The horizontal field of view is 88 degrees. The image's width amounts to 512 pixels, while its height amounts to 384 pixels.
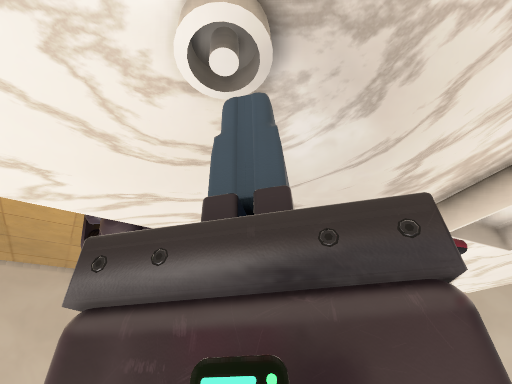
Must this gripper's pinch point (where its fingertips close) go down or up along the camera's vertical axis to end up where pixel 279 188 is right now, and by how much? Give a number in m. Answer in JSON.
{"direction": "down", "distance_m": 0.030}

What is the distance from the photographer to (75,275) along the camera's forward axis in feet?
0.235

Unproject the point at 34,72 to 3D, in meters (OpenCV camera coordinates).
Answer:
(-0.159, -0.086, 0.191)

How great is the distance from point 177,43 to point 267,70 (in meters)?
0.056

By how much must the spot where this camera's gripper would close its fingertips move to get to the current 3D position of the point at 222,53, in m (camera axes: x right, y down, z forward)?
(-0.019, -0.050, 0.028)

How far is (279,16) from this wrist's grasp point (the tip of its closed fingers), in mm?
91

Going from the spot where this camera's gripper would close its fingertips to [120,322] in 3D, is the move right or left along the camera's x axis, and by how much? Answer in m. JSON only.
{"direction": "left", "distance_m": 0.030}

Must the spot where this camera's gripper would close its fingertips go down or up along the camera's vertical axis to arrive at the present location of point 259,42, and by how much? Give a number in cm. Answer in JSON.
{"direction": "up", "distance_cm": 5.6}

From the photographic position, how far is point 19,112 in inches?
8.59

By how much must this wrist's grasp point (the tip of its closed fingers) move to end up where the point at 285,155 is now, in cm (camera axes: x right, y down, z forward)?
(3.2, -0.7, 15.0)

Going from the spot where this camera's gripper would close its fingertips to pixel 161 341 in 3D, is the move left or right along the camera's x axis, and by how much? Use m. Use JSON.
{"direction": "left", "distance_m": 0.019}

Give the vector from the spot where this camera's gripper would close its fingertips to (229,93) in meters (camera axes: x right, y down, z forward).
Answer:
(-0.017, -0.036, 0.054)

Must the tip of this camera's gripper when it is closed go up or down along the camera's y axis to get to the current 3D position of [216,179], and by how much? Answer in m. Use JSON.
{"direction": "down", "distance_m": 0.027}

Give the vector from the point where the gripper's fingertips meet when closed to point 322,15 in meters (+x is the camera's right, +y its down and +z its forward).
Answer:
(0.043, -0.081, 0.041)

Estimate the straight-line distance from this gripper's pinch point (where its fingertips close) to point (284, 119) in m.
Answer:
0.118

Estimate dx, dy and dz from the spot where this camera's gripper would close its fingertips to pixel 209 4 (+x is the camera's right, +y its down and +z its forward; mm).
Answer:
(-23, -67, 11)

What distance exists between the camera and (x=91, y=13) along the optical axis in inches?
6.38

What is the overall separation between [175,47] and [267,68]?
0.056 m

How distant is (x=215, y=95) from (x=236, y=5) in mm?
57

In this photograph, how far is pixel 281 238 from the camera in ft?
0.214
